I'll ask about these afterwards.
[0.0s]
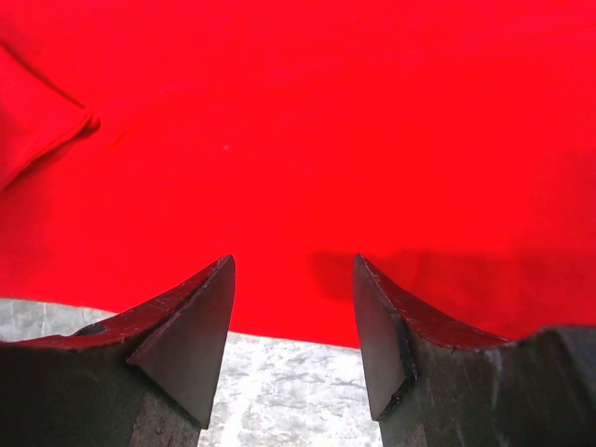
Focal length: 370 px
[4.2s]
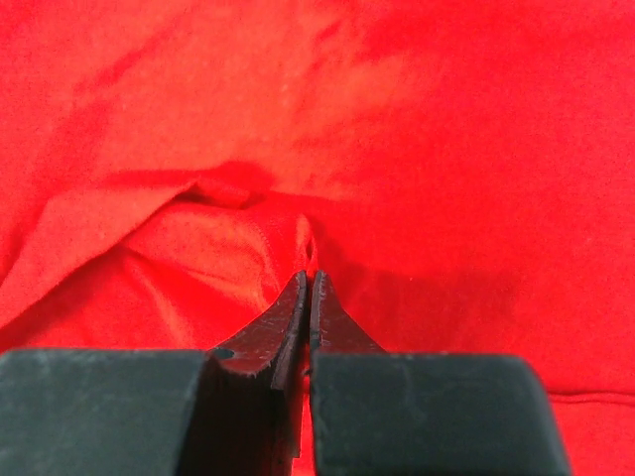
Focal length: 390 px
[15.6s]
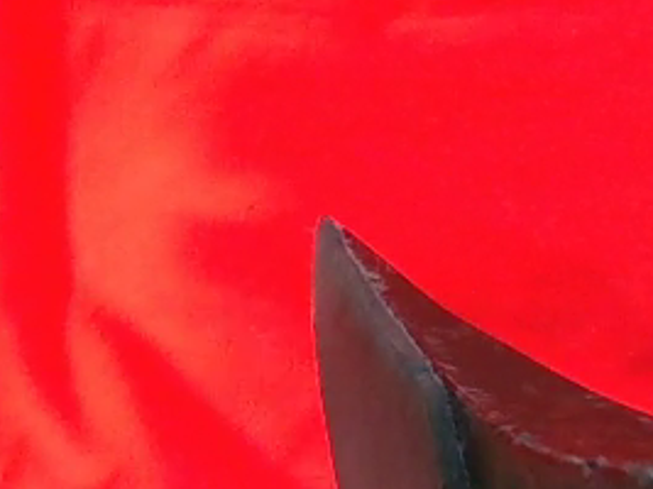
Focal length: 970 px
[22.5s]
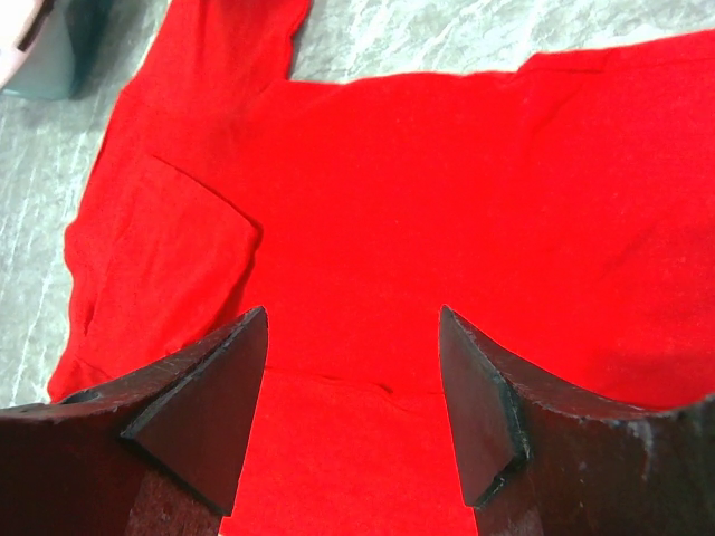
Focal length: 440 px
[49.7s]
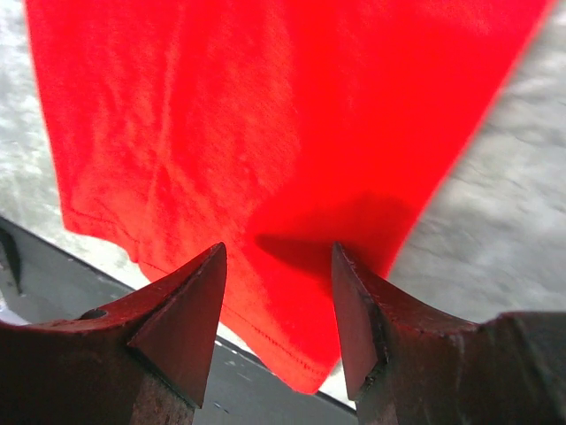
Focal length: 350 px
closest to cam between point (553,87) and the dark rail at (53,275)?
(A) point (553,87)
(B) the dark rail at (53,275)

(A) point (553,87)

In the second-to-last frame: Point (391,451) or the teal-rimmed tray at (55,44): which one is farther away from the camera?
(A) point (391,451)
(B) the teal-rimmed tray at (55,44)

(B) the teal-rimmed tray at (55,44)

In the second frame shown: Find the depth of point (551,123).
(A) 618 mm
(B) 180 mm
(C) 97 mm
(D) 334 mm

(B) 180 mm

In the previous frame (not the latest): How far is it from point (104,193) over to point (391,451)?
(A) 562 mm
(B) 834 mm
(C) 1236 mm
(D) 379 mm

(D) 379 mm

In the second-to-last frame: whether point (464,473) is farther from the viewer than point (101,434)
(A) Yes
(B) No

(A) Yes

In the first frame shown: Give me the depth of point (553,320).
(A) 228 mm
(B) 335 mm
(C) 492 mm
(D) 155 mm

(D) 155 mm

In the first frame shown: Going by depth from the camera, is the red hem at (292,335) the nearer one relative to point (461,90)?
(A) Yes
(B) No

(B) No

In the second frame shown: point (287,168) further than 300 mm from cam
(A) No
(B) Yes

(A) No

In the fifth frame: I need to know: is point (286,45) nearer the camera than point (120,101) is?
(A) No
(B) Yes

(B) Yes

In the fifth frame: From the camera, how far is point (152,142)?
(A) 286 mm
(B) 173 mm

(B) 173 mm

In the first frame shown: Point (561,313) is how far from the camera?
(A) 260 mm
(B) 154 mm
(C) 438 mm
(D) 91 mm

(B) 154 mm

